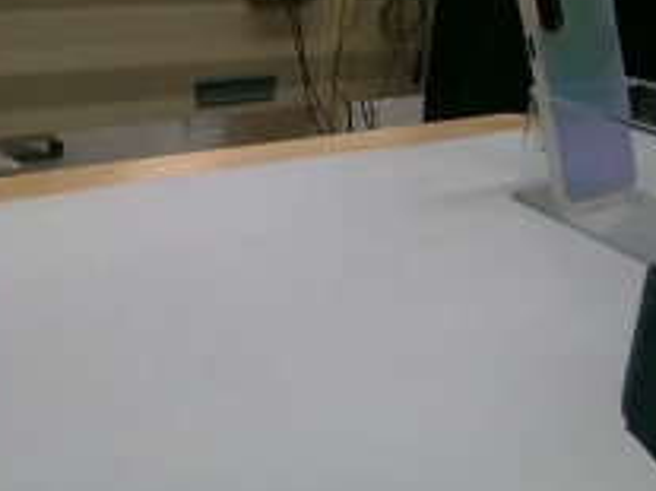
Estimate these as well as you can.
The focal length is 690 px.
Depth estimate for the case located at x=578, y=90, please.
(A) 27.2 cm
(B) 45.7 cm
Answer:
(B)
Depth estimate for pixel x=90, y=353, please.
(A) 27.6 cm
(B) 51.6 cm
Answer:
(A)
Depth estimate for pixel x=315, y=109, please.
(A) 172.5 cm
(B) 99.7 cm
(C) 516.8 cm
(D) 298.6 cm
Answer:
(A)
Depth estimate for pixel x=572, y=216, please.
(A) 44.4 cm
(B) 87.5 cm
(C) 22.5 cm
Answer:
(A)
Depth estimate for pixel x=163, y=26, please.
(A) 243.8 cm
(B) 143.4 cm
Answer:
(B)
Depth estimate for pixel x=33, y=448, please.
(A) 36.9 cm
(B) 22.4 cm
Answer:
(B)
